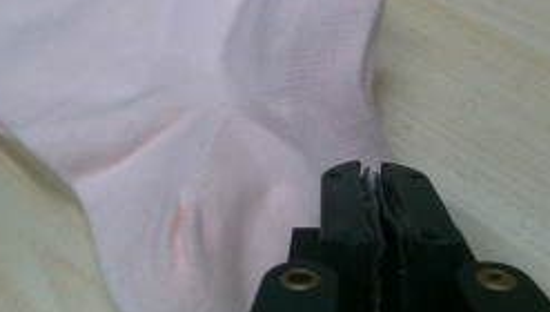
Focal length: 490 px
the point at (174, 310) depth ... 9.4 cm
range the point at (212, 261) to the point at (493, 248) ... 6.4 cm
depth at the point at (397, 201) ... 8.5 cm
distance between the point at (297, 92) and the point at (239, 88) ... 2.1 cm
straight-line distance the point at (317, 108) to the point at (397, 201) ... 2.7 cm
